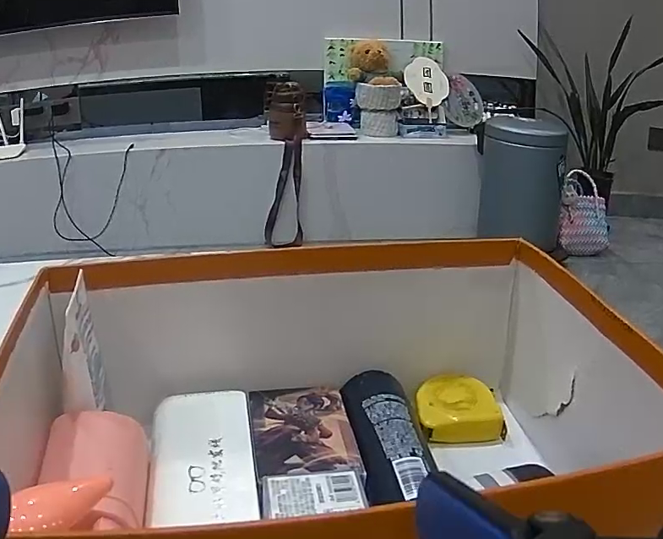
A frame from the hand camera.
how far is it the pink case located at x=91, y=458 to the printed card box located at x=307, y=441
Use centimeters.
Estimated: 11.9 centimeters.
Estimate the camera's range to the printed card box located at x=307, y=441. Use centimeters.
It's roughly 33.5 centimeters from the lens.
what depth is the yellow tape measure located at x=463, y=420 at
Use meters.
The camera is 0.366 meters from the yellow tape measure located at x=463, y=420.
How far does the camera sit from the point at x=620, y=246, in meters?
The depth is 1.952 meters.
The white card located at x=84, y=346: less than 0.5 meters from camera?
Yes
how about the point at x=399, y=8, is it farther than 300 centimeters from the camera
No
